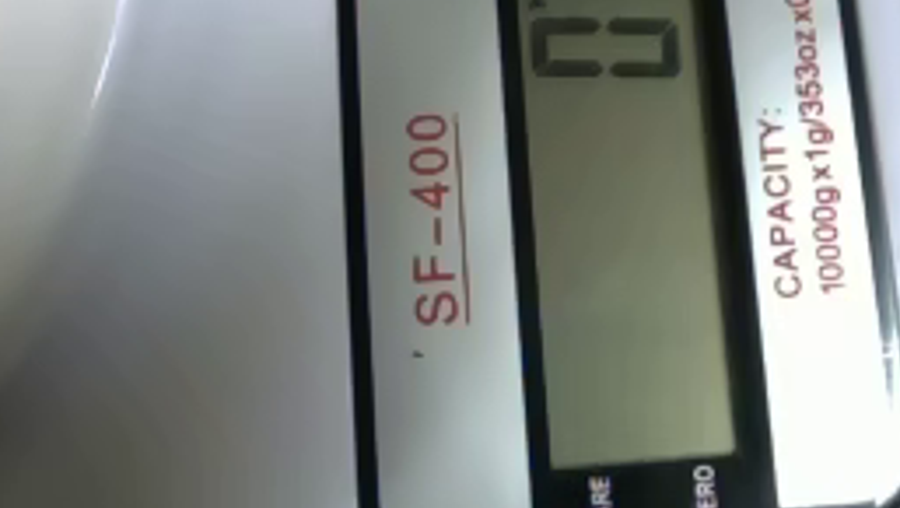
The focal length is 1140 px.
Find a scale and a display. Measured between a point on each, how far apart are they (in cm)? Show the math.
Scale: at (411, 127), depth ~ 12.2 cm
Display: at (607, 29), depth ~ 12.5 cm
Difference across the image ~ 2.4 cm
Depth difference = 12.5 - 12.2 = 0.3 cm
Distance = sqrt(difference across the image**2 + depth difference**2) = sqrt(2.4**2 + 0.3**2) = 2.4 cm
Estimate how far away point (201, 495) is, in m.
0.116
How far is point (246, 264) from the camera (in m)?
0.120
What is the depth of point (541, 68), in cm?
12.4
